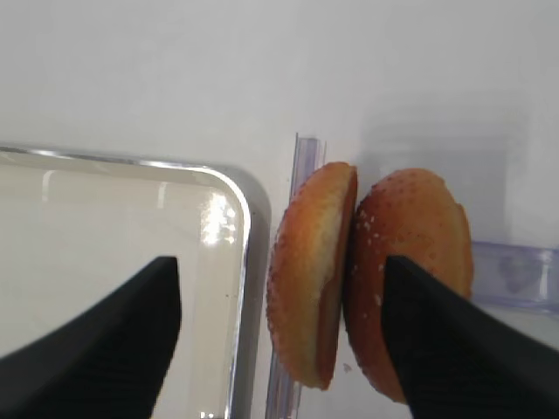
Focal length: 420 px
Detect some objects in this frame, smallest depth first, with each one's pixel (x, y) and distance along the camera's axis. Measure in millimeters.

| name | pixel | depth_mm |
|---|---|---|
| clear plastic strip | [511, 277] | 228 |
| clear plastic strip | [283, 401] | 245 |
| metal tray | [74, 228] | 254 |

